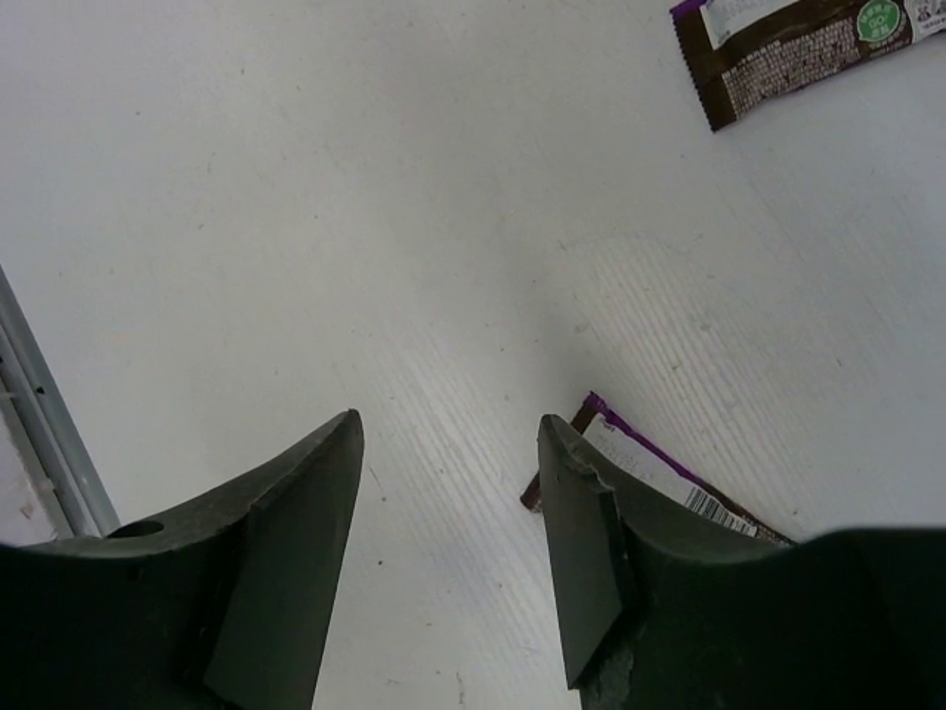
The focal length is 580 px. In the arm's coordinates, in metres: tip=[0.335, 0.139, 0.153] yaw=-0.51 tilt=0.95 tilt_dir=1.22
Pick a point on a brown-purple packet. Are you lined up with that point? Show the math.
Brown-purple packet: at (750, 51)
Going straight down, the gripper lands at: (518, 411)
Offset right in the image ≈ 0.102 m
Offset up in the image ≈ 0.157 m
Image right, in the arm's axes = (cos(yaw), sin(yaw)) = (cos(-0.51), sin(-0.51)) = (0.873, -0.488)
Image up, in the arm's axes = (-sin(yaw), cos(yaw)) = (0.488, 0.873)
Move = offset right * image right + offset up * image up = 0.102 * (0.873, -0.488) + 0.157 * (0.488, 0.873) = (0.166, 0.087) m
Goal = tip + move = (0.335, 0.139) + (0.166, 0.087) = (0.501, 0.226) m
Length of the move = sqrt(0.166^2 + 0.087^2) = 0.187 m
Lined up (within 0.02 m)? 0.187 >= 0.02, so no
